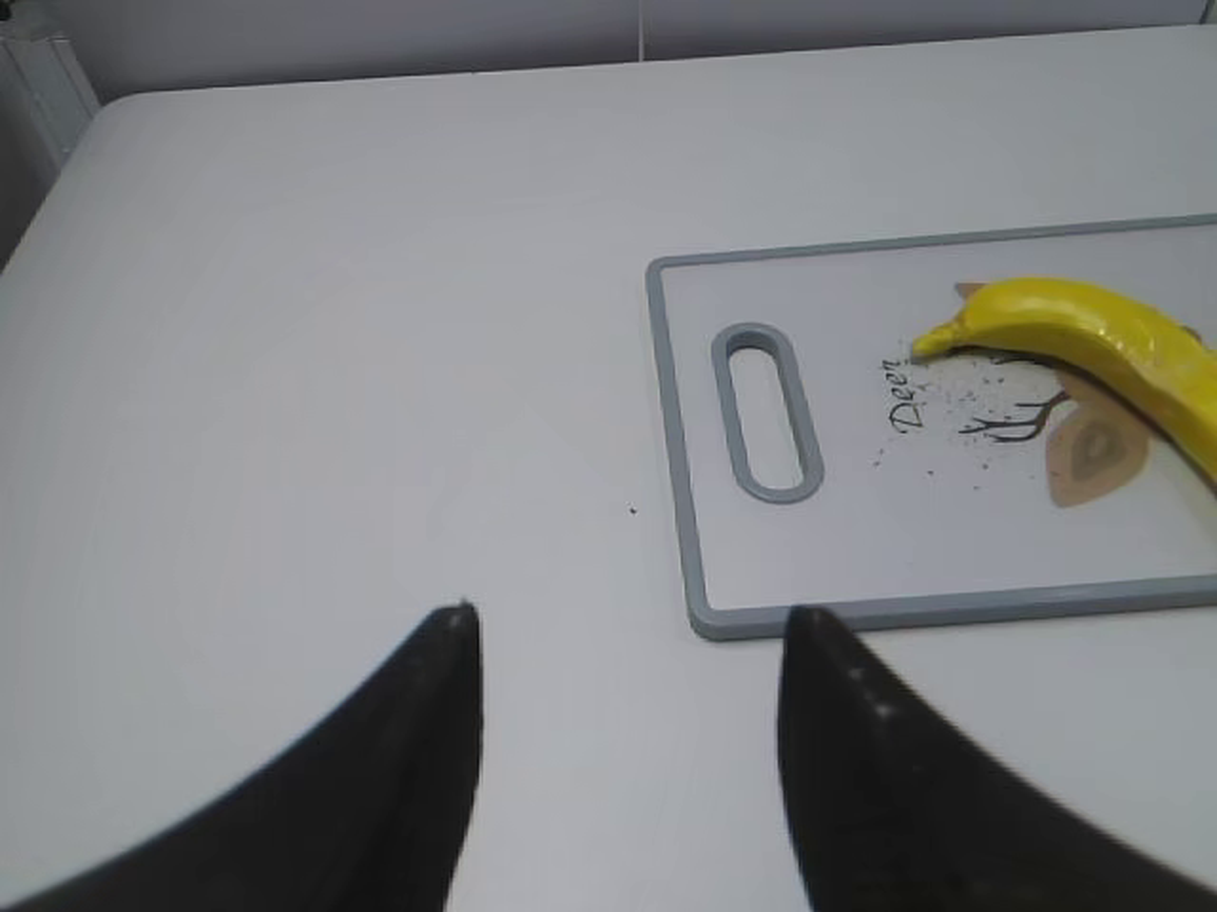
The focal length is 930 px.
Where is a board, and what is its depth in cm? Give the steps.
Position in the image: (965, 489)
Edges: (667, 450), (1134, 415)
Size in pixels = sqrt((1134 - 667)^2 + (450 - 415)^2) = 468 px
Actual size ≈ 20.5 cm
Depth = focal length * actual size / size in pixels = 930 * 20.5 / 468 = 40.7 cm
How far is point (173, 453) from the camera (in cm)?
44.2
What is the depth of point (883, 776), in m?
0.081
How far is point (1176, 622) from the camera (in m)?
0.358
